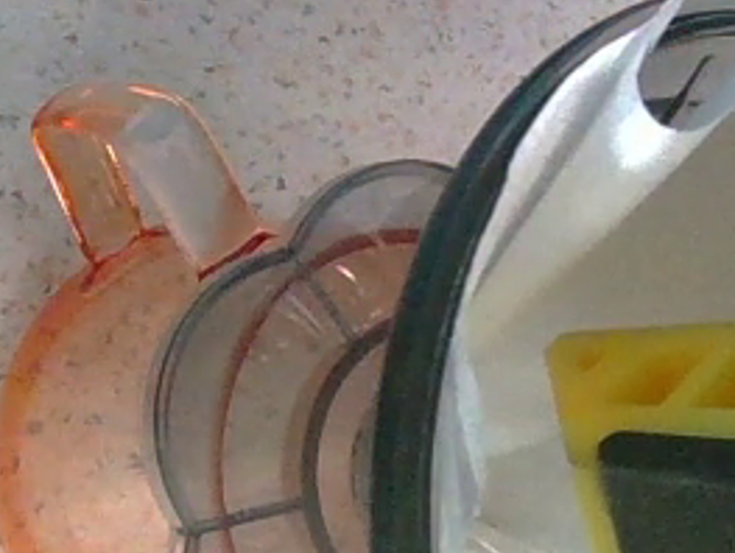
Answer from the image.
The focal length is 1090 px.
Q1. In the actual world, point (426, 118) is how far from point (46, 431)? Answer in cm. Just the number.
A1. 13

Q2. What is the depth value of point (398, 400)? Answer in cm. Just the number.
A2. 9

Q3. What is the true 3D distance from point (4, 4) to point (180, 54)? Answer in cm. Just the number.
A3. 4

